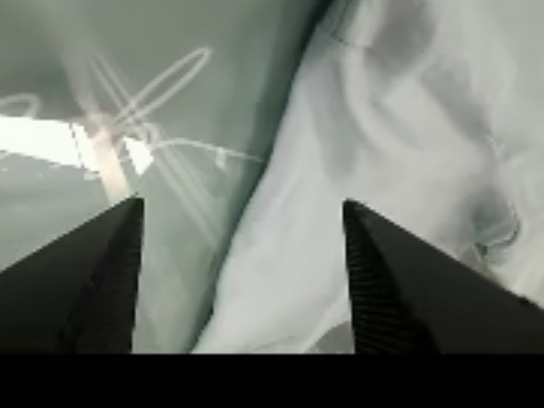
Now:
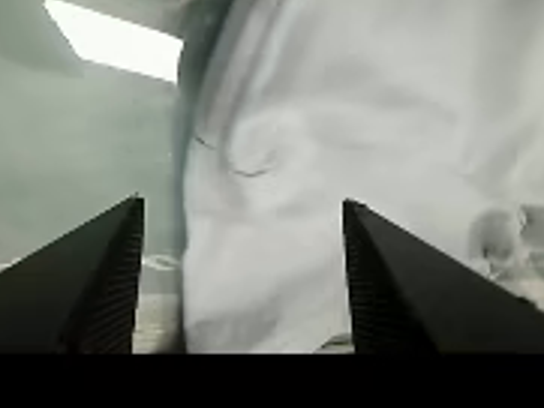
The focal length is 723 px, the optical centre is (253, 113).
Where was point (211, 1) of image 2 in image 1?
moved
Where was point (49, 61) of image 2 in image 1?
out of view
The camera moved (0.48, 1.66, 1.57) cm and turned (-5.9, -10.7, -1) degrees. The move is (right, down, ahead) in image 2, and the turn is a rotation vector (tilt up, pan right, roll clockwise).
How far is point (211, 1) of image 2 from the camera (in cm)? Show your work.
Match in image 1: it moved, so can't triangulate
Depth by eye ≈ 17.0 cm
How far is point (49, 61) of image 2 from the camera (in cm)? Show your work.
Match in image 1: out of view, so can't triangulate
Depth by eye ≈ 16.2 cm
